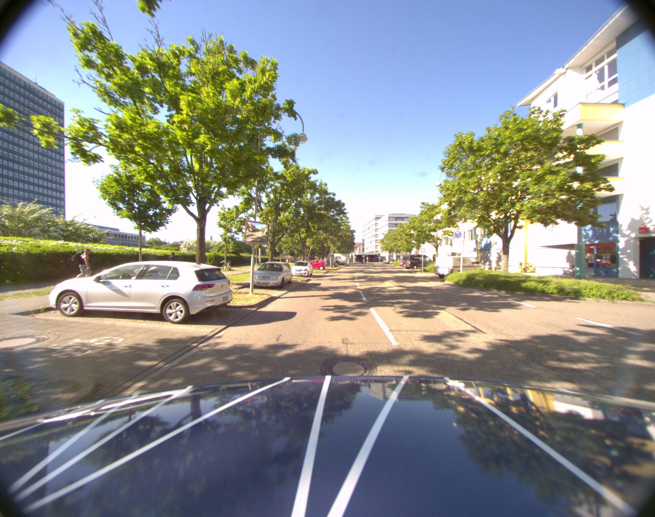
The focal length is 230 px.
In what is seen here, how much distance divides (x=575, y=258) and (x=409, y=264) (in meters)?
20.5

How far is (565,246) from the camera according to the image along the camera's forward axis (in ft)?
68.6

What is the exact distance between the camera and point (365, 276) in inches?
914

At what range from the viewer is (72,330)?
5.05 meters

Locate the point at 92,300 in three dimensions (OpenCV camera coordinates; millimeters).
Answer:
(-5631, 933, 5479)

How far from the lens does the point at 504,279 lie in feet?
43.2

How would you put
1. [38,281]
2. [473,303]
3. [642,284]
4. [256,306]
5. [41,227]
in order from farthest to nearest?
[41,227] → [642,284] → [38,281] → [473,303] → [256,306]

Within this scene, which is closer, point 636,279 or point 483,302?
point 483,302

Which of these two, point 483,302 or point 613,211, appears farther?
point 613,211

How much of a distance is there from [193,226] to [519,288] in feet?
49.6

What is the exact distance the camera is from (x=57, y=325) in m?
5.38

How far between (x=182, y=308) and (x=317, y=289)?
8.66 metres

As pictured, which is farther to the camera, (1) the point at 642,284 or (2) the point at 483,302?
(1) the point at 642,284

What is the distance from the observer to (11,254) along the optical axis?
9808 mm

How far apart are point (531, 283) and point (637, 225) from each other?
13.4 m

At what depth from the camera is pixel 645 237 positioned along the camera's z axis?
15898mm

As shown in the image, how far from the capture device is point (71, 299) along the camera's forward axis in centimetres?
561

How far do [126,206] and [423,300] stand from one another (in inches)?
605

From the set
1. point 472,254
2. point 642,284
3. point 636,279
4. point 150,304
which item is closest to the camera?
point 150,304

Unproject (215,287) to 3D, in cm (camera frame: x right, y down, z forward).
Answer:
(-300, 69, 608)

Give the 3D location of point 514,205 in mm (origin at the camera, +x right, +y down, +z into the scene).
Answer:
(10021, -3012, 12400)

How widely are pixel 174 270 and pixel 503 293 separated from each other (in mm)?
13994

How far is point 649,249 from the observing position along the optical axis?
1670 cm
